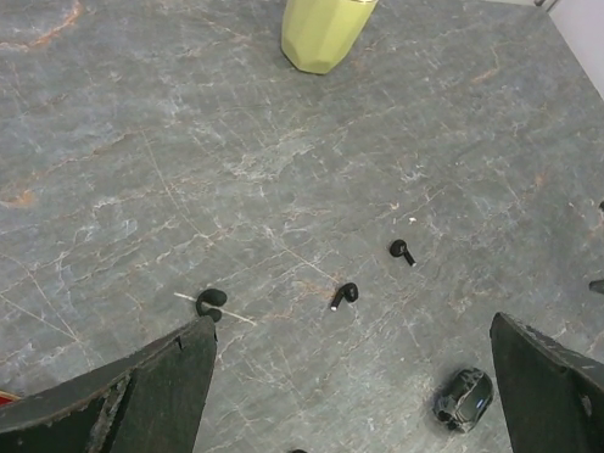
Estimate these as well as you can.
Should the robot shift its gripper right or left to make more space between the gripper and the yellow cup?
right

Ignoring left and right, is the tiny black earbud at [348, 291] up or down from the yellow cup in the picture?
down

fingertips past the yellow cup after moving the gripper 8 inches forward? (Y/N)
N

